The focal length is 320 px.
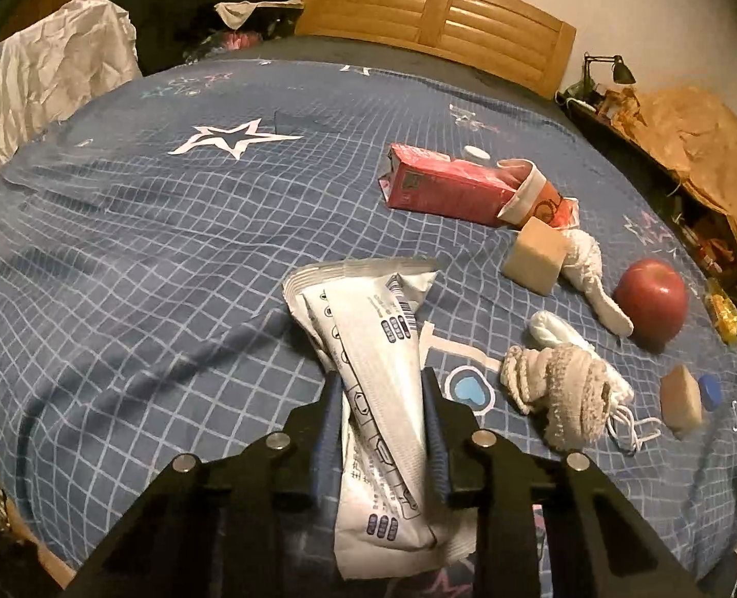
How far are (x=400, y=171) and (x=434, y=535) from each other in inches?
8.74

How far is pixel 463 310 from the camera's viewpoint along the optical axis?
182 mm

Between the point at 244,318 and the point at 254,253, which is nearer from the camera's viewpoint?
the point at 244,318

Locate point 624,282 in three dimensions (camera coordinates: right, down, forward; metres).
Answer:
(0.228, -0.017, 0.214)

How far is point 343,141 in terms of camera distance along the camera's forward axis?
0.317 metres

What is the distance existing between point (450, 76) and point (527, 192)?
3.359 feet

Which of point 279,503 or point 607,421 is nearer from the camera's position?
point 279,503

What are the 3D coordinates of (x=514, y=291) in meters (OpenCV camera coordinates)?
(0.102, -0.006, 0.206)

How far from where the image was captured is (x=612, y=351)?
185 millimetres

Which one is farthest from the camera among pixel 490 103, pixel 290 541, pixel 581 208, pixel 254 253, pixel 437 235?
pixel 490 103

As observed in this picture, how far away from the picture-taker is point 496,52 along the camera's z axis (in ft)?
3.926

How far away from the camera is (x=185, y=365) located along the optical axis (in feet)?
0.381

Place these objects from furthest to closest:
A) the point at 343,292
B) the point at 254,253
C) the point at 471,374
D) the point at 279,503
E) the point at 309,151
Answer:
1. the point at 309,151
2. the point at 254,253
3. the point at 471,374
4. the point at 343,292
5. the point at 279,503

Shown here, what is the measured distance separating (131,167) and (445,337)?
1.060 feet

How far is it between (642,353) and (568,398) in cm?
16.2

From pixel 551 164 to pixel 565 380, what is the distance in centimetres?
46.5

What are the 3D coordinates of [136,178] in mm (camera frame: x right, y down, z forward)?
(-212, -110, 214)

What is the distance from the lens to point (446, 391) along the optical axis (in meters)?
0.145

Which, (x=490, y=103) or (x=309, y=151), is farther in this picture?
(x=490, y=103)

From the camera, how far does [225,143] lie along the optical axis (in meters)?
0.270

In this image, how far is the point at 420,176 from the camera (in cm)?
22.0

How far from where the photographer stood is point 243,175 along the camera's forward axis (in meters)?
0.230

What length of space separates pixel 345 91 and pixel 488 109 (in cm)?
36.6
